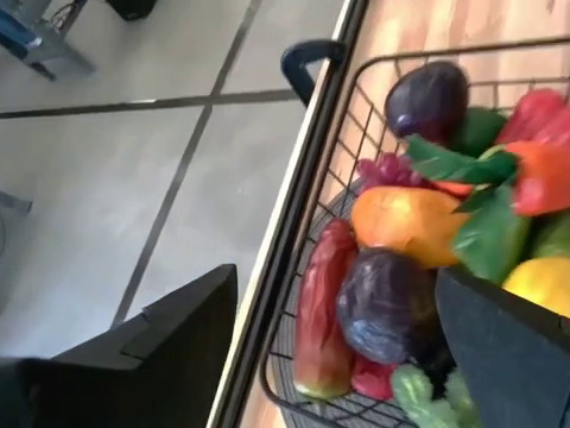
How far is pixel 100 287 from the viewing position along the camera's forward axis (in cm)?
189.7

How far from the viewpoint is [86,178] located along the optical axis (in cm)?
236.4

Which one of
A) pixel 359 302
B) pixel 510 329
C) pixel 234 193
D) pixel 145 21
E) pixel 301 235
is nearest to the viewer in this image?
pixel 510 329

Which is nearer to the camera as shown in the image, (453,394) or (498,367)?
(498,367)

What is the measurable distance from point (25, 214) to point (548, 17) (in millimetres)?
2906

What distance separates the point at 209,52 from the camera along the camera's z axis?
7.478ft

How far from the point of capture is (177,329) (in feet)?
0.227

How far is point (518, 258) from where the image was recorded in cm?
21.6

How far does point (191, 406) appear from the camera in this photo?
76 mm

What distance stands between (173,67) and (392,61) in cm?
222.9

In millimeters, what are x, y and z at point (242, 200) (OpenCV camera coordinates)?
(-177, -58, 1661)

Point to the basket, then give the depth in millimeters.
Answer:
[320, 178], 431 millimeters

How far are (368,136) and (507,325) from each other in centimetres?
37.5

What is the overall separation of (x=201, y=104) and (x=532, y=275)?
2.100m

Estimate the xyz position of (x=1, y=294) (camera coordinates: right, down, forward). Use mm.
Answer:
(-1622, 461, 2295)

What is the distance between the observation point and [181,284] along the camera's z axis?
1.642 meters

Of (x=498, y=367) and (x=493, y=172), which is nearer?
(x=498, y=367)

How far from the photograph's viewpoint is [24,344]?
6.572ft
